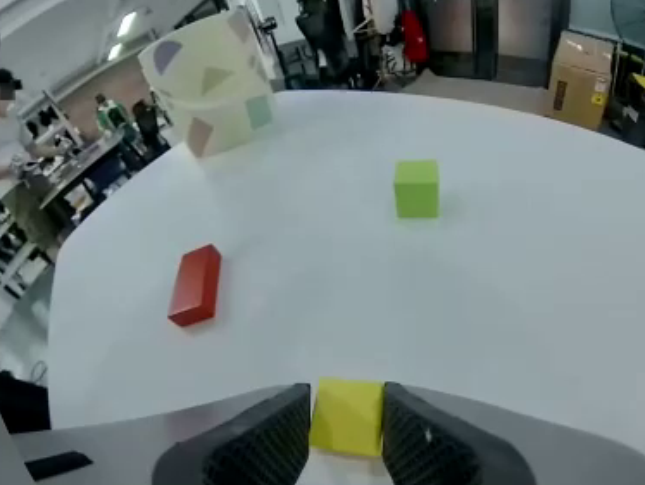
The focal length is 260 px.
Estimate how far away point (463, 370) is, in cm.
11.8
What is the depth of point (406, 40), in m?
2.323
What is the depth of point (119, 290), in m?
0.216
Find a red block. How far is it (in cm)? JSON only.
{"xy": [197, 278], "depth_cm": 17.6}
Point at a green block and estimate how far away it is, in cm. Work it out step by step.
Location: (414, 178)
Edge pixels: (416, 161), (416, 216)
Apparent size = 216 − 161 = 55 px
Actual size ≈ 4.0 cm
Distance from the camera = focal length × actual size ÷ apparent size = 260 × 4.0 ÷ 55 = 18.9 cm
